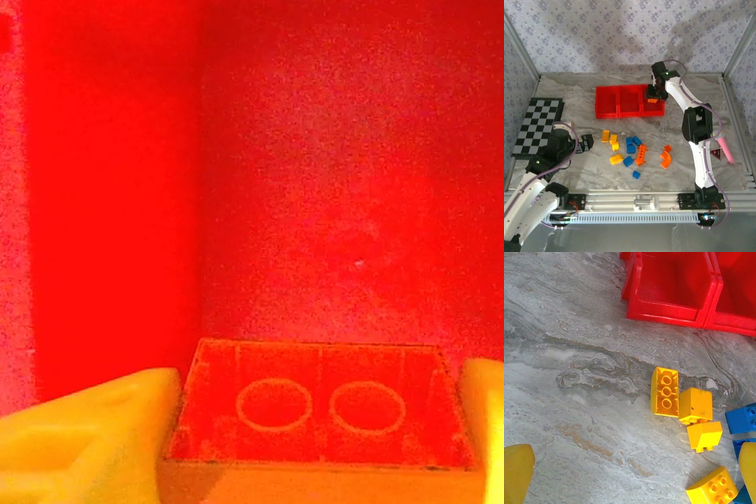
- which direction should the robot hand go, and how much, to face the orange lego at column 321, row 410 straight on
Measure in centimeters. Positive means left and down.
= +0.0, +0.2
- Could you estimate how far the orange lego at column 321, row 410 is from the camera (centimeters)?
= 9.2
